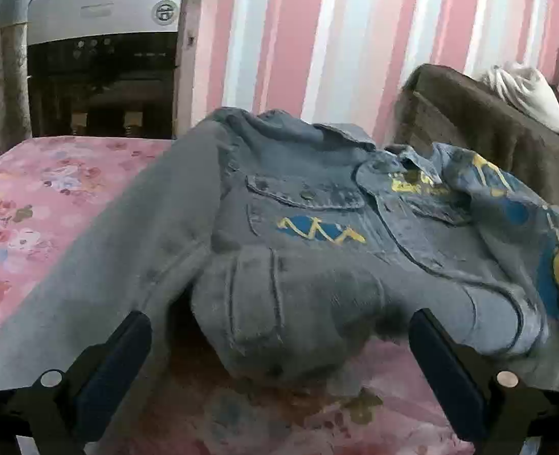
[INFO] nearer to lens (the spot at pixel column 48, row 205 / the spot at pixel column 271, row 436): The spot at pixel column 271, row 436
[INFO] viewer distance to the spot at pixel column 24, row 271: 19 cm
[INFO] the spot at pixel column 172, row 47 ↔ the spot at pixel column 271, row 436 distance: 61 cm
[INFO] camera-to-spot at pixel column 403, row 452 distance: 13 cm
